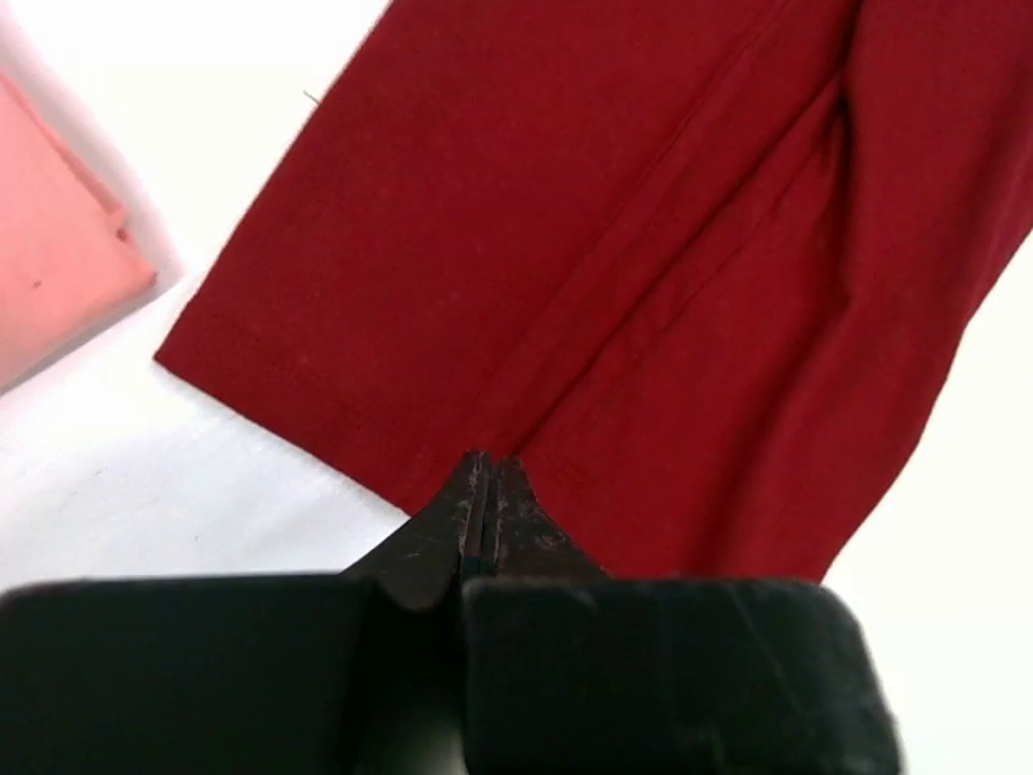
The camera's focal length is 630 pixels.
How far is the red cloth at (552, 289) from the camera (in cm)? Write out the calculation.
Real size ≈ 29.3 cm
Edge pixels: (202, 289), (988, 289)
Size in pixels = 988 − 202 = 786 px
Depth = focal length × real size / size in pixels = 630 × 29.3 / 786 = 23.5 cm
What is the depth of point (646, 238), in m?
0.225
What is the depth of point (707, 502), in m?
0.243
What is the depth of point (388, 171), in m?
0.208
